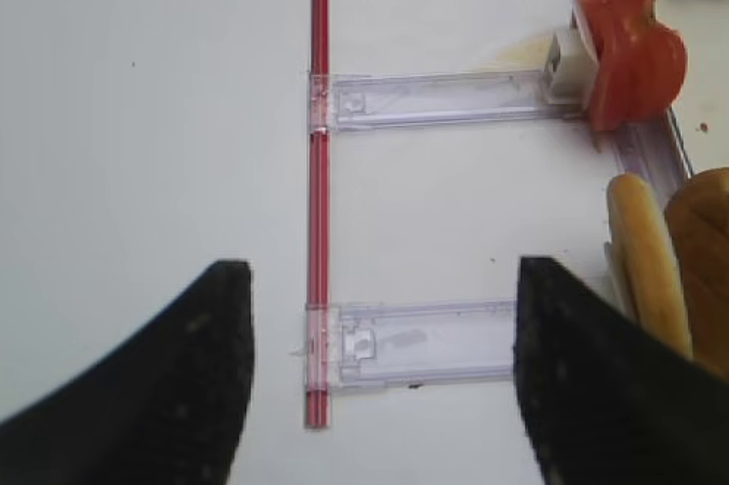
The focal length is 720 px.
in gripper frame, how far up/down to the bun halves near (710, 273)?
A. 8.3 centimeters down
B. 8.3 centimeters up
A
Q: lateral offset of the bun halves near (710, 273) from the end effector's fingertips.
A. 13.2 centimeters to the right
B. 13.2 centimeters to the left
A
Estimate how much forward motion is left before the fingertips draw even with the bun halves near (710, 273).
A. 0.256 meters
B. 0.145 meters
B
